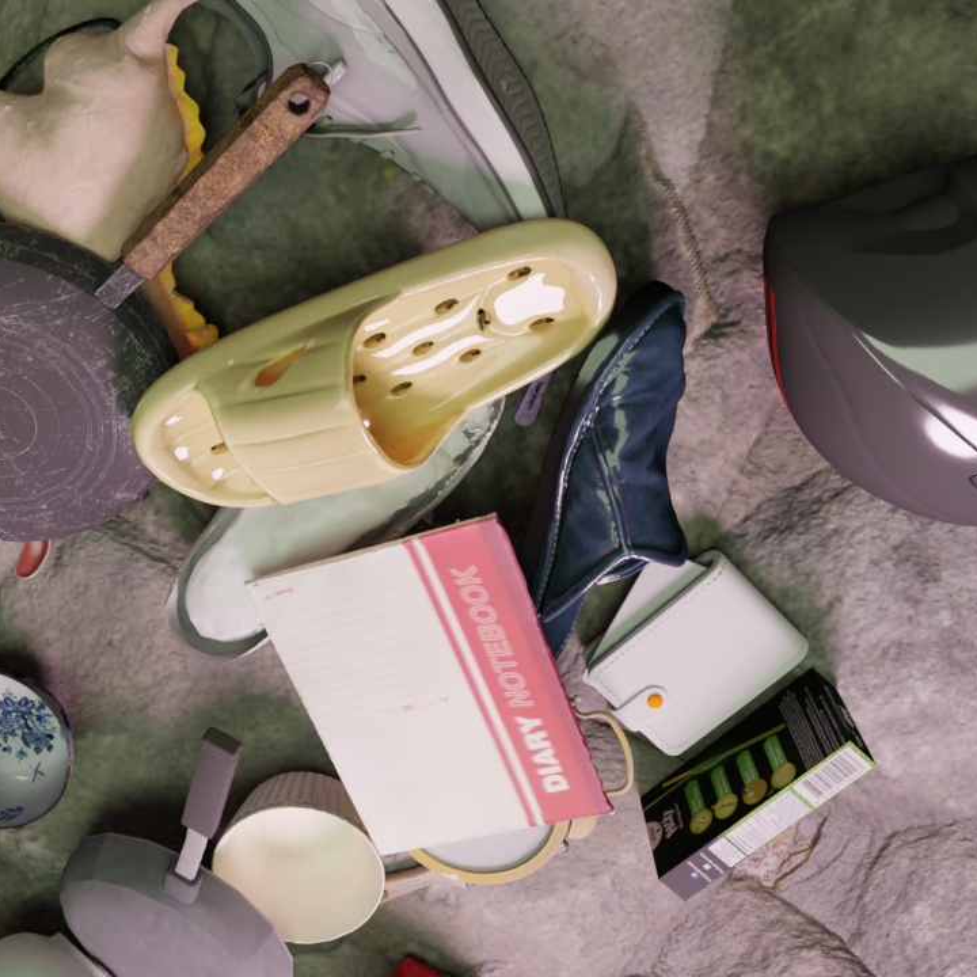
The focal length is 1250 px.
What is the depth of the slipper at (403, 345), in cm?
62.6
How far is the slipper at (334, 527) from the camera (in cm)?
73.1
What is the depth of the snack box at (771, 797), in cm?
78.9
